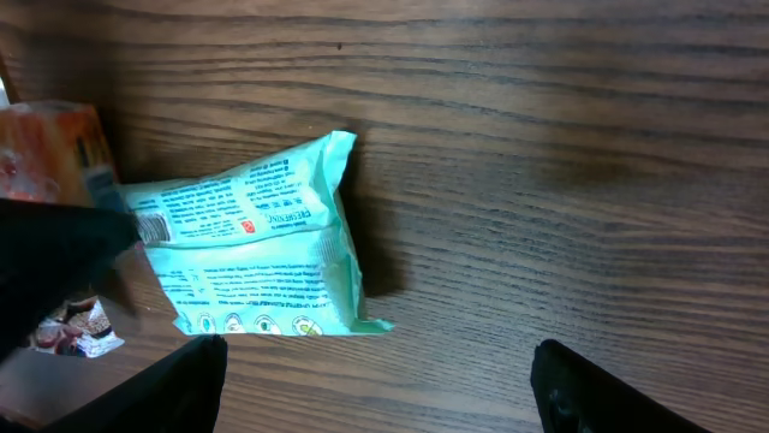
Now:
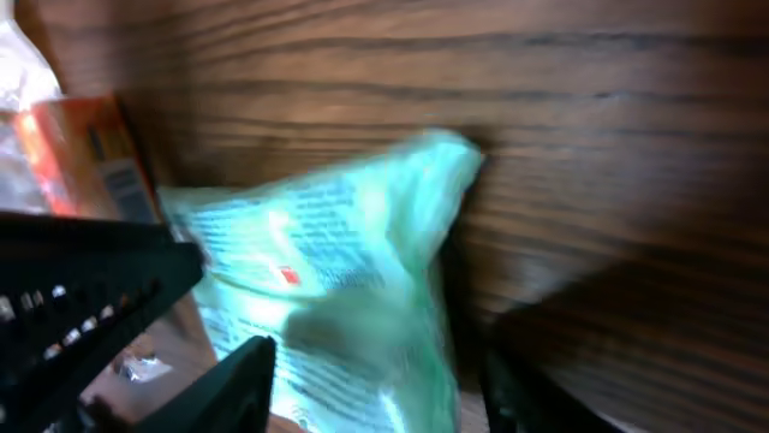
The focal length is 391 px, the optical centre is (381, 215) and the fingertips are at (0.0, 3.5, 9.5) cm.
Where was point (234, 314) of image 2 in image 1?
[200, 268]
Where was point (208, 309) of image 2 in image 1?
[170, 277]
